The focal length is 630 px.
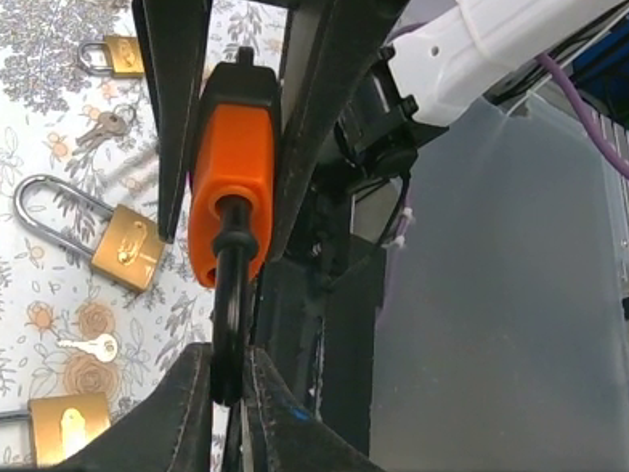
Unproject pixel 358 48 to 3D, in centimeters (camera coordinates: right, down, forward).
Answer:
(1.0, -4.3, 15.1)

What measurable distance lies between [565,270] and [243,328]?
0.727 m

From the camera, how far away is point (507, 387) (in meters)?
0.650

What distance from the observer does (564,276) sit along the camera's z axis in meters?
0.782

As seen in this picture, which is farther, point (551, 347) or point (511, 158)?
point (511, 158)

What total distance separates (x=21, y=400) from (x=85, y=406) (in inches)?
1.66

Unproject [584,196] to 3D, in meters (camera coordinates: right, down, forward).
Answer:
(0.352, -0.049, 0.880)

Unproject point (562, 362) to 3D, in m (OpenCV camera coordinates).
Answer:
(0.269, 0.139, 0.716)

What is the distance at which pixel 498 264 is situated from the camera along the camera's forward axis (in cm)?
72.1

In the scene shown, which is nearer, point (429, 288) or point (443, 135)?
point (429, 288)

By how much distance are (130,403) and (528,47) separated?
1.184 ft

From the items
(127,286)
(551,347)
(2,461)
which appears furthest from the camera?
(551,347)

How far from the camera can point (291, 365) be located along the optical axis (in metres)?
0.513

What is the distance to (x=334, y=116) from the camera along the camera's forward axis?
0.525 ft

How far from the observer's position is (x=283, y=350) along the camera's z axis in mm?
514

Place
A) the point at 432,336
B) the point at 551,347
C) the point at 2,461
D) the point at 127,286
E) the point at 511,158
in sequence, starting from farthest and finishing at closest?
the point at 511,158 > the point at 551,347 > the point at 432,336 > the point at 127,286 > the point at 2,461

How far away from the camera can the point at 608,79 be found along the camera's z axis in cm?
257.1

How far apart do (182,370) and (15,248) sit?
351 mm

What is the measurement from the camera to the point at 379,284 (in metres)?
0.602

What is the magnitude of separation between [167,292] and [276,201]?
323mm

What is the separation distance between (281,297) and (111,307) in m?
0.150

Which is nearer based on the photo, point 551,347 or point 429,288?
point 429,288

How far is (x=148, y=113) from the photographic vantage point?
0.531 m
